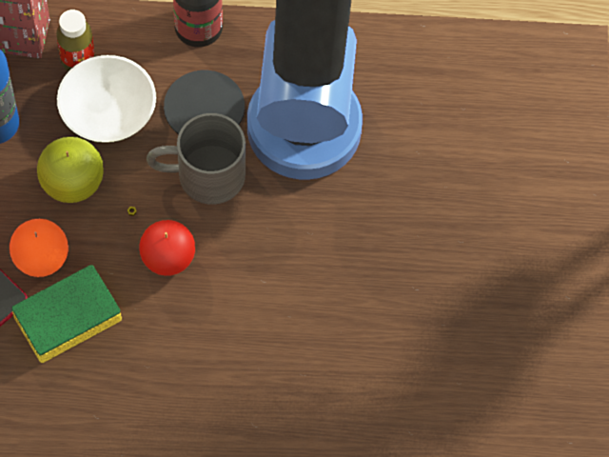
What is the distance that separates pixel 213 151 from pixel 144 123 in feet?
0.294

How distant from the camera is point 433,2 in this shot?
359.3cm

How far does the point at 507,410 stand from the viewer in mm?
2310

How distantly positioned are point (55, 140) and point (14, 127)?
78mm

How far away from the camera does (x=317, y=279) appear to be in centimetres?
237.3

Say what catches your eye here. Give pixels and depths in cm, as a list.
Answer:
- sponge [67,313]: 231.6 cm
- coaster [203,98]: 246.5 cm

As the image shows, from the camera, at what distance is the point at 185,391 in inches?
90.95

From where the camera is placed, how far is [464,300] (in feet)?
7.764

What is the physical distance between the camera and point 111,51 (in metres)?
2.494

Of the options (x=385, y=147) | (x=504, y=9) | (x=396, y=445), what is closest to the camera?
(x=396, y=445)

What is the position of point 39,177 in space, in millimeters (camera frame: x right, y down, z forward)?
(-308, -59, 2371)

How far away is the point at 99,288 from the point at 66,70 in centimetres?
30.6

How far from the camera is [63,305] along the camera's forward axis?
2.320 metres

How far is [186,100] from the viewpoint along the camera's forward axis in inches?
96.99

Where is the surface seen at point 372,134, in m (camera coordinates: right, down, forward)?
(0.082, -0.113, 2.455)

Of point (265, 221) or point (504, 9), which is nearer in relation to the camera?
point (265, 221)

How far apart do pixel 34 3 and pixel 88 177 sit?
0.219 metres

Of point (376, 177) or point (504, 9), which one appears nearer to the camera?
point (376, 177)
